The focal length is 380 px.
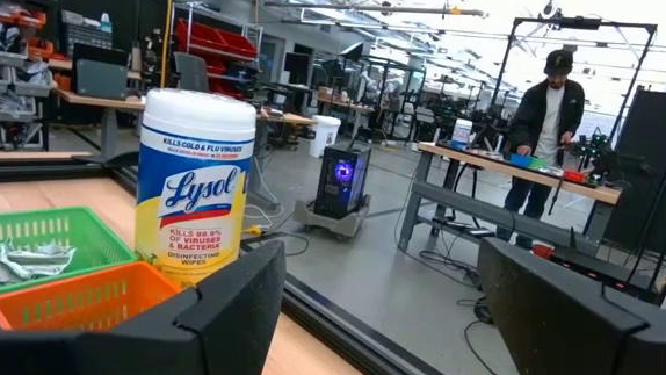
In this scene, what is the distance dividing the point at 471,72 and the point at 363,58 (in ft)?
4.65

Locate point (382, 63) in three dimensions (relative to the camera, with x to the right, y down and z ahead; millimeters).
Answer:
(664, -1663, 5017)

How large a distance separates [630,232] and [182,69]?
3.38 metres

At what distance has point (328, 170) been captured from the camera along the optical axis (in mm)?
2794

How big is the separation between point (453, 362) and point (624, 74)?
3513 millimetres

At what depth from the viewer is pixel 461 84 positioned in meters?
4.67

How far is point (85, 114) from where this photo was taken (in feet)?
11.73

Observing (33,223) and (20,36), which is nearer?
(33,223)

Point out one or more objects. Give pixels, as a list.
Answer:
- person [551,107]

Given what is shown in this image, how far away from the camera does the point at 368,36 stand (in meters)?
5.13

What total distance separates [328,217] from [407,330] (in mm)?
1165

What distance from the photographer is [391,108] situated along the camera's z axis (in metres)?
4.96

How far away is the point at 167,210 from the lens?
1.147 ft

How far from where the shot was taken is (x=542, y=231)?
2.10 metres

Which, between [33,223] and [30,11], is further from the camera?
[30,11]

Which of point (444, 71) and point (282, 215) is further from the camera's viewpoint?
point (444, 71)

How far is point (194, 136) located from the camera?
32.9cm

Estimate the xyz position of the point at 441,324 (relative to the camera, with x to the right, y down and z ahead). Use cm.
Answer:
(57.4, 72.3, 196.1)
